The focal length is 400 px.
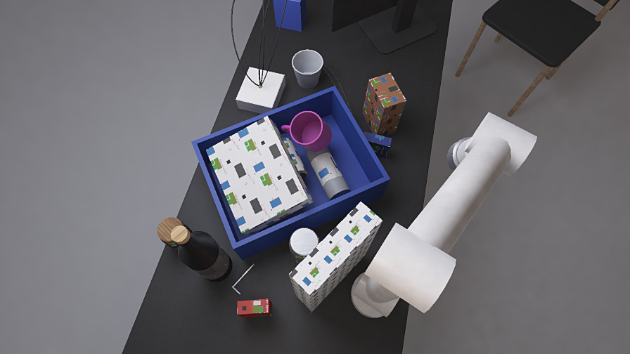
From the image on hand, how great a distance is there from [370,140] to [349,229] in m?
0.39

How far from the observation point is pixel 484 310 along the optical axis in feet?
6.06

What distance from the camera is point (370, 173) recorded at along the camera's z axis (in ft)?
3.42

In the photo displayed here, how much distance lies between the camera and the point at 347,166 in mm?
1094

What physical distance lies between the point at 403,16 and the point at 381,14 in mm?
113

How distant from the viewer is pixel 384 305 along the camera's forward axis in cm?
83.3

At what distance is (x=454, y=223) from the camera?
21.47 inches

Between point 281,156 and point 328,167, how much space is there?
0.15 m

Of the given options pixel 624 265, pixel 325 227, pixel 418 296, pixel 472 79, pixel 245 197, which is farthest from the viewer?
pixel 472 79

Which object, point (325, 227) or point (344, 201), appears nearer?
point (344, 201)

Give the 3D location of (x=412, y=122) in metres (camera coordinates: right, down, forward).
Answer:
(0.283, -0.158, 1.155)

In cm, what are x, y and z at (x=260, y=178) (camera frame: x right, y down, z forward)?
(-12.7, 0.4, 92.4)

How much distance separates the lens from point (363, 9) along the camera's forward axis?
114.3 centimetres

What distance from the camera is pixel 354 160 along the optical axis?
1.10m

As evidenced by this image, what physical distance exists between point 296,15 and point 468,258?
55.27 inches

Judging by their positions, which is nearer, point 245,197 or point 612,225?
point 245,197

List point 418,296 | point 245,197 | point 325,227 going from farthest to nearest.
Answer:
1. point 325,227
2. point 245,197
3. point 418,296

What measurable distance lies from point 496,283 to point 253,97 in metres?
1.49

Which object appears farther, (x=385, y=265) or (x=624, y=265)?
(x=624, y=265)

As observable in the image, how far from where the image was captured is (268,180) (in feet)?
3.02

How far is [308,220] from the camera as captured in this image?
95.1 centimetres

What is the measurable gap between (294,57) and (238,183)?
1.438 feet

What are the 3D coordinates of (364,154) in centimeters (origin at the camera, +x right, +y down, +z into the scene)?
(12.7, -5.9, 102.3)
